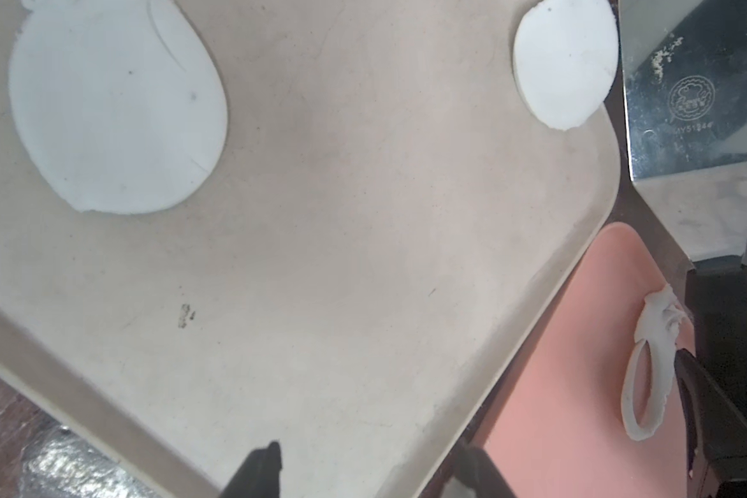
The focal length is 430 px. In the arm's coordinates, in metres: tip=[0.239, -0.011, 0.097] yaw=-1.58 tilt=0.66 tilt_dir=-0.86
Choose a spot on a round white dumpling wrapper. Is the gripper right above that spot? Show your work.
Round white dumpling wrapper: at (115, 90)
Where the gripper would land: (257, 356)
Error right in the picture ~ -0.045 m
Error up in the picture ~ 0.089 m
Picture right, in the arm's axes = (cos(yaw), sin(yaw)) = (cos(-1.58), sin(-1.58)) = (-0.009, -1.000)
Picture up, in the arm's axes = (-sin(yaw), cos(yaw)) = (1.000, -0.009)
Move = error right * picture right + error up * picture up = -0.045 * (-0.009, -1.000) + 0.089 * (1.000, -0.009) = (0.089, 0.044) m
Goal = tip + move = (0.239, -0.011) + (0.089, 0.044) = (0.328, 0.033) m
Length of the move = sqrt(0.089**2 + 0.044**2) = 0.099 m
Lined up (within 0.02 m)? 0.099 >= 0.02, so no
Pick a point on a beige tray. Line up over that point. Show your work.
Beige tray: at (366, 257)
Where the gripper would land: (257, 356)
Error right in the picture ~ 0.048 m
Error up in the picture ~ 0.033 m
Picture right, in the arm's axes = (cos(yaw), sin(yaw)) = (cos(-1.58), sin(-1.58)) = (-0.009, -1.000)
Picture up, in the arm's axes = (-sin(yaw), cos(yaw)) = (1.000, -0.009)
Move = error right * picture right + error up * picture up = 0.048 * (-0.009, -1.000) + 0.033 * (1.000, -0.009) = (0.033, -0.048) m
Goal = tip + move = (0.239, -0.011) + (0.033, -0.048) = (0.272, -0.059) m
Length of the move = sqrt(0.033**2 + (-0.048)**2) = 0.058 m
Lined up before the move (within 0.02 m)? 0.058 >= 0.02, so no
